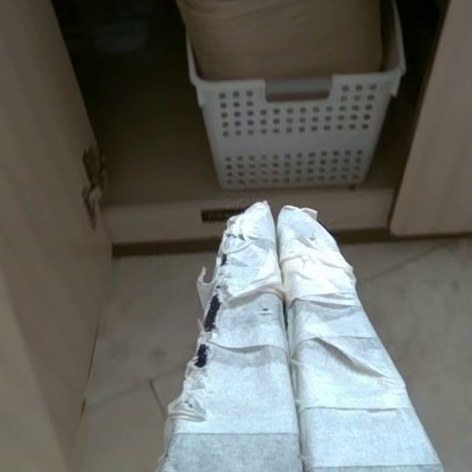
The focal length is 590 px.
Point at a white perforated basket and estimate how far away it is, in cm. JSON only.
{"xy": [297, 124], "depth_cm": 74.3}
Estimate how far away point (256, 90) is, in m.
0.693
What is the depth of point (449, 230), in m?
0.822
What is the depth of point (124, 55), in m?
1.067
